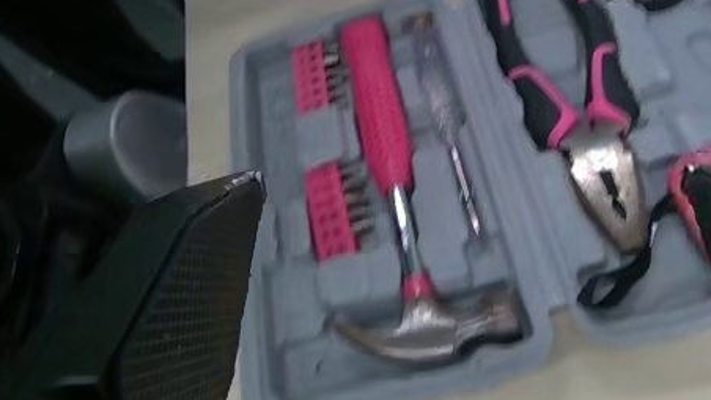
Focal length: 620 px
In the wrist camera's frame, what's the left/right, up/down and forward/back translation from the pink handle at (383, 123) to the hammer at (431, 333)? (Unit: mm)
21 to the right / 80 down / 51 back

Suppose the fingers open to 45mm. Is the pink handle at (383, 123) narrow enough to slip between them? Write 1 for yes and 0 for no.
1

